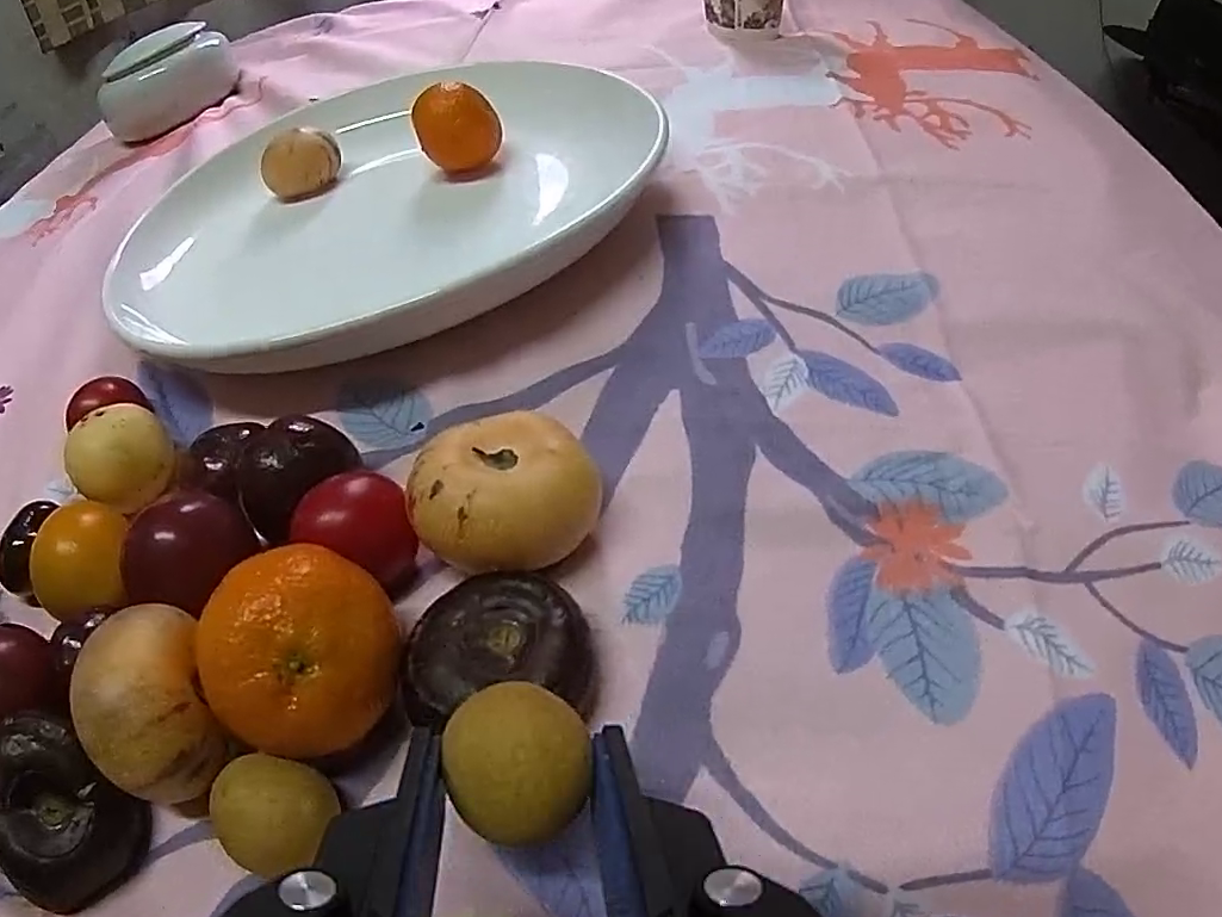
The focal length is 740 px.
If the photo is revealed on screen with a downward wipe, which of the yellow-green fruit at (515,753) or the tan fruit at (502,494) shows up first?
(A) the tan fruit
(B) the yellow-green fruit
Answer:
A
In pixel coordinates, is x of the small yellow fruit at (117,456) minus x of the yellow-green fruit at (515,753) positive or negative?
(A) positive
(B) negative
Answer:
B
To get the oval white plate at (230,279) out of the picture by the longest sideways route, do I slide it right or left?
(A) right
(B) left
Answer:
A
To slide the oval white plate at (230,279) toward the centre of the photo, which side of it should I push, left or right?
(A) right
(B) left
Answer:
B
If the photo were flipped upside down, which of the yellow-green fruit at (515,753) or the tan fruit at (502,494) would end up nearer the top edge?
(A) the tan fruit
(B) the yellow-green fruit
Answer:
B
